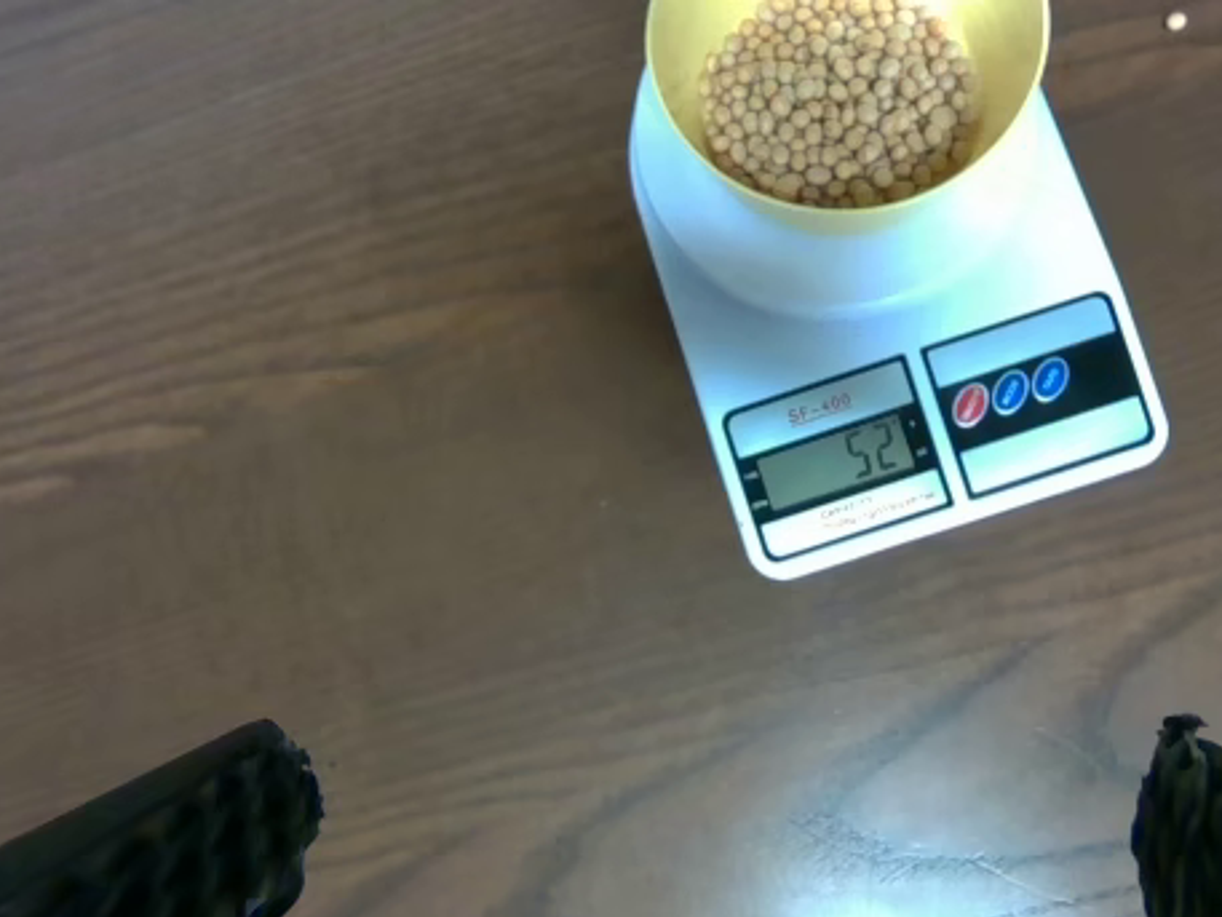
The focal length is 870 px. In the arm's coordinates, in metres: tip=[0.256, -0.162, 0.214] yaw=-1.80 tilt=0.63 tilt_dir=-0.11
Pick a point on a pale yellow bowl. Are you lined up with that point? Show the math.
Pale yellow bowl: at (1009, 49)
Going straight down, the gripper lands at: (782, 679)
Error right in the picture ≈ 0.073 m
Error up in the picture ≈ 0.197 m
Picture right, in the arm's axes = (cos(yaw), sin(yaw)) = (cos(-1.80), sin(-1.80)) = (-0.227, -0.974)
Picture up, in the arm's axes = (-sin(yaw), cos(yaw)) = (0.974, -0.227)
Move = error right × picture right + error up × picture up = 0.073 × (-0.227, -0.974) + 0.197 × (0.974, -0.227) = (0.175, -0.116) m
New position = tip + move = (0.256, -0.162) + (0.175, -0.116) = (0.431, -0.278) m
Length of the move = √(0.175² + (-0.116)²) = 0.210 m
Lined up (within 0.02 m)? 0.210 ≥ 0.02, so no
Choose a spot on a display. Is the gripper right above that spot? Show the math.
Display: at (854, 455)
Going straight down, the gripper lands at: (782, 679)
Error right in the picture ≈ 0.026 m
Error up in the picture ≈ 0.078 m
Picture right, in the arm's axes = (cos(yaw), sin(yaw)) = (cos(-1.80), sin(-1.80)) = (-0.227, -0.974)
Picture up, in the arm's axes = (-sin(yaw), cos(yaw)) = (0.974, -0.227)
Move = error right × picture right + error up × picture up = 0.026 × (-0.227, -0.974) + 0.078 × (0.974, -0.227) = (0.070, -0.043) m
New position = tip + move = (0.256, -0.162) + (0.070, -0.043) = (0.326, -0.205) m
Length of the move = √(0.070² + (-0.043)²) = 0.082 m
Lined up (within 0.02 m)? 0.082 ≥ 0.02, so no
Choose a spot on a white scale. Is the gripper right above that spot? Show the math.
White scale: at (931, 399)
Going straight down, the gripper lands at: (782, 679)
Error right in the picture ≈ 0.052 m
Error up in the picture ≈ 0.097 m
Picture right, in the arm's axes = (cos(yaw), sin(yaw)) = (cos(-1.80), sin(-1.80)) = (-0.227, -0.974)
Picture up, in the arm's axes = (-sin(yaw), cos(yaw)) = (0.974, -0.227)
Move = error right × picture right + error up × picture up = 0.052 × (-0.227, -0.974) + 0.097 × (0.974, -0.227) = (0.083, -0.073) m
New position = tip + move = (0.256, -0.162) + (0.083, -0.073) = (0.339, -0.235) m
Length of the move = √(0.083² + (-0.073)²) = 0.111 m
Lined up (within 0.02 m)? 0.111 ≥ 0.02, so no
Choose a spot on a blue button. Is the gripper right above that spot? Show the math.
Blue button: at (1052, 372)
Going straight down, the gripper lands at: (782, 679)
Error right in the picture ≈ 0.094 m
Error up in the picture ≈ 0.106 m
Picture right, in the arm's axes = (cos(yaw), sin(yaw)) = (cos(-1.80), sin(-1.80)) = (-0.227, -0.974)
Picture up, in the arm's axes = (-sin(yaw), cos(yaw)) = (0.974, -0.227)
Move = error right × picture right + error up × picture up = 0.094 × (-0.227, -0.974) + 0.106 × (0.974, -0.227) = (0.082, -0.116) m
New position = tip + move = (0.256, -0.162) + (0.082, -0.116) = (0.338, -0.278) m
Length of the move = √(0.082² + (-0.116)²) = 0.142 m
Lined up (within 0.02 m)? 0.142 ≥ 0.02, so no
